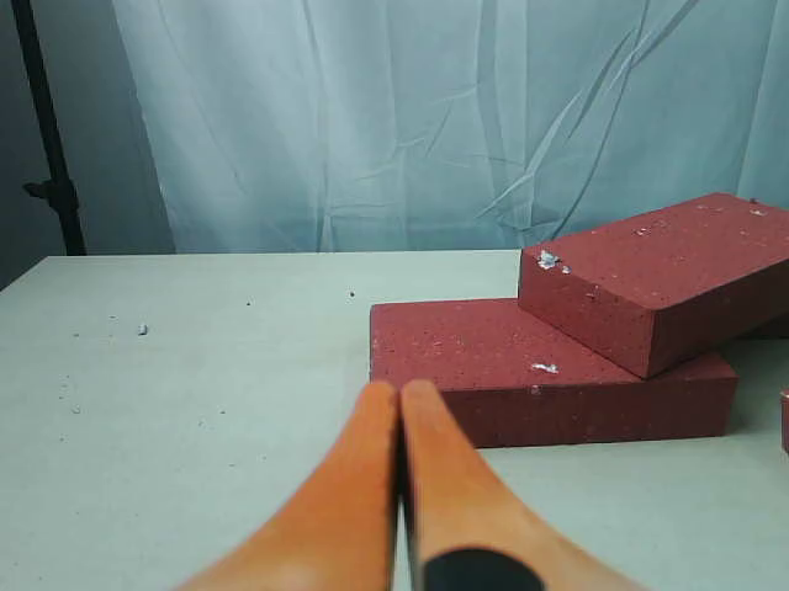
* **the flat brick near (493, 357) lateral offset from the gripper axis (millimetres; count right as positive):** 68
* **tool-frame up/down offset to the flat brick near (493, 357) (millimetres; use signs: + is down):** 133
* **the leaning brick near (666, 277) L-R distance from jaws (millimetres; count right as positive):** 181
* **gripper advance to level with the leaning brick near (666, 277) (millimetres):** 280
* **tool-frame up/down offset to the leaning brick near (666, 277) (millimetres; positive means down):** 78
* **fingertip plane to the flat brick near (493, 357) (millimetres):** 268
